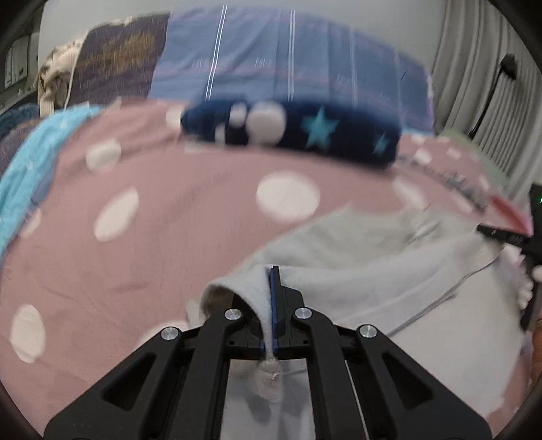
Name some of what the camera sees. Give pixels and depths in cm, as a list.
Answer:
- grey garment (373, 264): 15.1 cm

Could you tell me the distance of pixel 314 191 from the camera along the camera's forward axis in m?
0.23

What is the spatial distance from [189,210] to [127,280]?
0.09m

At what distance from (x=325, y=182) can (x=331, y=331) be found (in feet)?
0.67

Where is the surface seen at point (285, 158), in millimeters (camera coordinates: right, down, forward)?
(23, -86, 284)

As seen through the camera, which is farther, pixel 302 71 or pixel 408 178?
pixel 302 71

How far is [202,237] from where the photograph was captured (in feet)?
0.56

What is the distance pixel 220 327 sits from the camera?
2.75 inches

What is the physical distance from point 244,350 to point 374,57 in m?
1.22

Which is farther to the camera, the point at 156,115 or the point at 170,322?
the point at 156,115

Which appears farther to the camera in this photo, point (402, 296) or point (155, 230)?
point (155, 230)

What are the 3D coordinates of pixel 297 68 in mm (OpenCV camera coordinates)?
(117, -612, 677)

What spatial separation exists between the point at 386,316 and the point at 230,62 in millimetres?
881

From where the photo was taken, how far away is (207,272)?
0.482 ft

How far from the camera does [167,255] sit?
0.512 feet

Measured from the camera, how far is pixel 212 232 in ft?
0.58

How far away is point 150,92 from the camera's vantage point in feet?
1.92

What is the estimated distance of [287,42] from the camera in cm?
63.8
